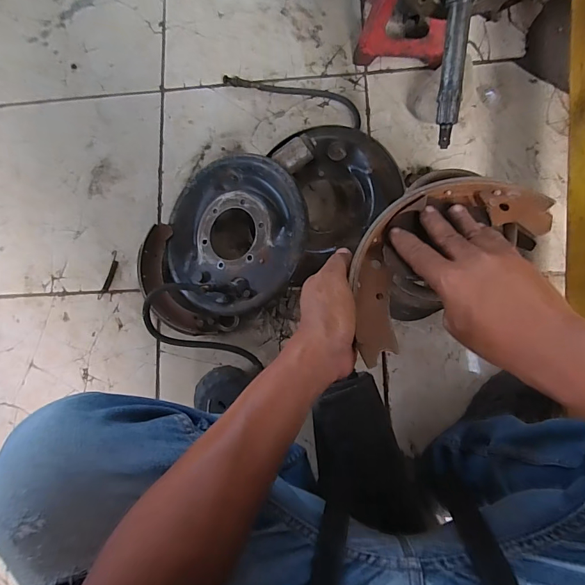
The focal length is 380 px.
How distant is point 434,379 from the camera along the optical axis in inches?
26.01

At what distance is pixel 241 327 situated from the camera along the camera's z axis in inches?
27.14

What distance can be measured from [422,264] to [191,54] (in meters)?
0.71

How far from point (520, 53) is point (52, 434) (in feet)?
2.98

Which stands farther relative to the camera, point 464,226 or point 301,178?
point 301,178

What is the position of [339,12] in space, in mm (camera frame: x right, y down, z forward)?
(92, -545, 736)

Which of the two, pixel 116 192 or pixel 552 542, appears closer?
pixel 552 542

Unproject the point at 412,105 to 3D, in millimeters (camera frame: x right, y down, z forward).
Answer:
(224, -350, 707)

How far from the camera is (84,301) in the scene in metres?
0.72

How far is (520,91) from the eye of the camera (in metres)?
0.69

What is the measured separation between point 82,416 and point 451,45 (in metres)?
0.54

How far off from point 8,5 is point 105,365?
0.79 meters

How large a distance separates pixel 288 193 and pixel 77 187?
439mm

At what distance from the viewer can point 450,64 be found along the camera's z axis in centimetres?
45.7

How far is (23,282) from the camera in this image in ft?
2.41

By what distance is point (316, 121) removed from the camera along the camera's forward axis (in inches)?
28.59

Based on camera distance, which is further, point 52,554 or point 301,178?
point 301,178

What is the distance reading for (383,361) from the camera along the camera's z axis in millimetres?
658

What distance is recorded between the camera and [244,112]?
28.88 inches

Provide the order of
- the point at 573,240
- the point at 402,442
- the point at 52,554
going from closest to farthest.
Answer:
the point at 52,554 → the point at 573,240 → the point at 402,442

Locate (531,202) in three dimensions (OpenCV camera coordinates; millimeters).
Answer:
(226, -85, 358)

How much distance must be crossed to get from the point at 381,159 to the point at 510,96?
0.28 m

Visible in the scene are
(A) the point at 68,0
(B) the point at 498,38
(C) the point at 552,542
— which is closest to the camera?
(C) the point at 552,542
